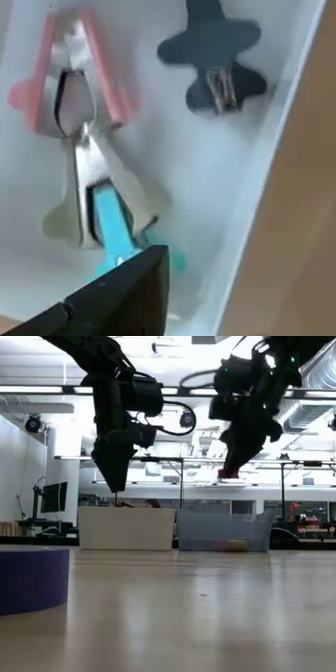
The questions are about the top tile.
How far is the spot at [122, 95] from where the picture was taken?
(A) 36.0 cm
(B) 20.7 cm
(C) 62.5 cm
(D) 11.9 cm
B
What's the depth of the spot at [254, 333] in this frame?
(A) 33.6 cm
(B) 22.3 cm
(C) 76.2 cm
(D) 50.6 cm
B
I'd like the distance from the camera to the spot at [172, 3].
(A) 9.7 cm
(B) 20.5 cm
B
What's the z-distance of the spot at [150, 88] from the camera?
(A) 21.3 cm
(B) 15.1 cm
A
Roughly how far is the spot at [150, 88] from the spot at [122, 95] in the actual scene?
1.4 cm
Give the depth of the spot at [136, 95] relative to the camera.
(A) 35.1 cm
(B) 21.4 cm
(C) 8.0 cm
(D) 13.1 cm
B
how about the spot at [88, 130], is it farther than 50 cm from the camera
(A) Yes
(B) No
B
